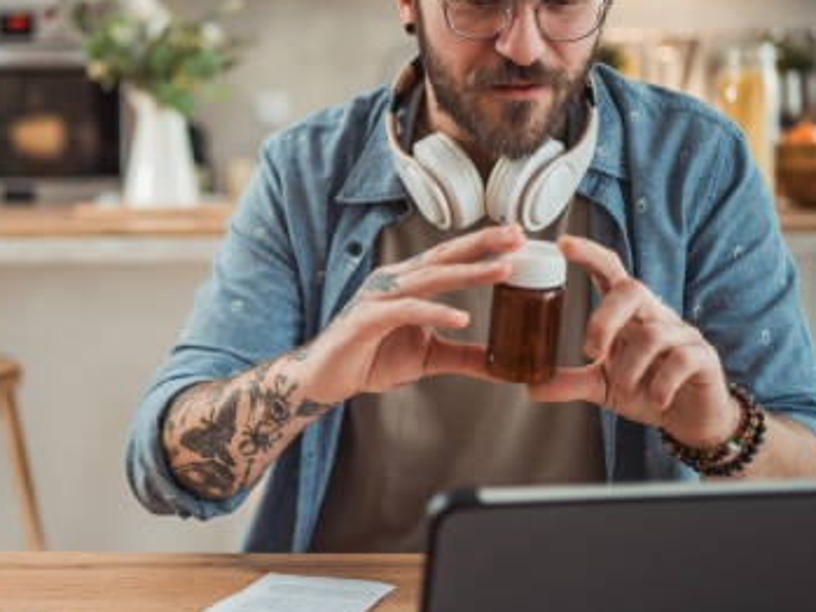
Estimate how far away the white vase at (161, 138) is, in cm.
283.2
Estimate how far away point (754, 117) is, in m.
2.44
